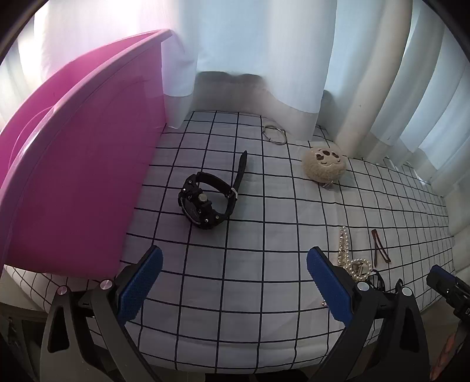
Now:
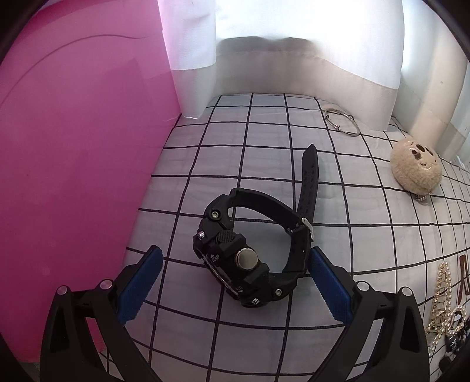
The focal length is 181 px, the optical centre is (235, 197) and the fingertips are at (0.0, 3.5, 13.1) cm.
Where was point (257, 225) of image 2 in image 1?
[211, 193]
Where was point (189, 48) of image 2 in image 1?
[178, 82]
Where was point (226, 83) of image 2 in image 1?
[198, 102]
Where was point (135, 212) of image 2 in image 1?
[139, 186]
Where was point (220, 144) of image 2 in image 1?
[192, 147]
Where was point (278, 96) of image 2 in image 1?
[233, 114]
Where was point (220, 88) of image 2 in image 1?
[194, 106]
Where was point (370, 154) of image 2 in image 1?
[289, 156]
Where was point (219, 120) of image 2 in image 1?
[191, 131]
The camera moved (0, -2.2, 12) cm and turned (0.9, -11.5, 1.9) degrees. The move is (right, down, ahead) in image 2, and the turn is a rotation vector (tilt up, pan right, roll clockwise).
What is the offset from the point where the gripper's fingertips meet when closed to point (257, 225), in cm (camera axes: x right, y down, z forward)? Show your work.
Same point in image 1: (211, 193)
Lens distortion: small
With the camera's turn undone = (211, 193) rotated by (-0.9, 11.5, -1.9) degrees = (247, 196)
Disparity in y = 196 − 225 = -29 px
Pixels from centre = 196 − 197 = -1 px
Depth = (focal length × move down − pixels from centre × move ahead) / disparity = (181 × (-2.2) − (-1) × 12) / (-29) = (-398.2 − (-12)) / (-29) = -386.2 / (-29) = 13.3 cm
Right of the camera = (x − centre x) × depth / focal length = (257 − 235) × 13.3 / 181 = 1.6 cm
Down from the camera = (y − centre y) × depth / focal length = (225 − 197) × 13.3 / 181 = 2.1 cm
Offset = (right, down, depth) − fingertips = (1.6, 2.1, 13.3) − (0.0, 3.5, 13.1) = (1.6, -1.4, 0.2) cm
Between the fingers? maybe
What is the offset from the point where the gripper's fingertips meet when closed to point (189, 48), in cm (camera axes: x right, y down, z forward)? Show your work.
Same point in image 1: (178, 82)
Lens distortion: too large to triangulate
Depth by eye ≈ 14.2 cm
Right of the camera ≈ -4.9 cm
Down from the camera ≈ -16.1 cm
Offset = (right, down, depth) − fingertips = (-4.9, -16.1, 14.2) − (0.0, 3.5, 13.1) = (-4.9, -19.6, 1.1) cm
Between the fingers? no
